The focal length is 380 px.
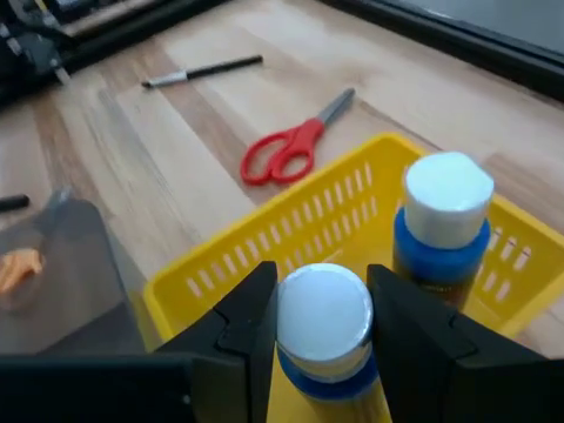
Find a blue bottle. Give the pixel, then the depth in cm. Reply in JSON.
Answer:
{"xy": [322, 329], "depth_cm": 9.1}

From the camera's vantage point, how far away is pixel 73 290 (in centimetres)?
22.1

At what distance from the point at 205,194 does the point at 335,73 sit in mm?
175

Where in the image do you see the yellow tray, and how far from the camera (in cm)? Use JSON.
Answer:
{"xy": [264, 240], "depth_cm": 20.7}

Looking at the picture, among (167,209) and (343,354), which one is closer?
(343,354)

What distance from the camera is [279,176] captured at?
28.0 centimetres

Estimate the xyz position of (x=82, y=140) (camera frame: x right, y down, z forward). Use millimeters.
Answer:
(-197, -70, 379)

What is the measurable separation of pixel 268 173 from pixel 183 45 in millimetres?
280

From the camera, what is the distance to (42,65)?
46.8cm

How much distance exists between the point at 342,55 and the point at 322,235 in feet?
0.755

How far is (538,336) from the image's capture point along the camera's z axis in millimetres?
181

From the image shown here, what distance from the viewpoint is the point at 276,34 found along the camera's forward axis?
43.8cm

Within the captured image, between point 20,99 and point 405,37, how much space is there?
45.3 cm

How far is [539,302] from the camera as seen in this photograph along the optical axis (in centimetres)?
13.8

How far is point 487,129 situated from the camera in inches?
10.82

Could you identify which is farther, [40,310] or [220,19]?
[220,19]

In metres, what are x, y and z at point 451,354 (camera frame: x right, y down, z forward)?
(0.026, 0.022, 0.059)

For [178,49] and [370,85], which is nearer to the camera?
[370,85]

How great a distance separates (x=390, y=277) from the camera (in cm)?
9.2
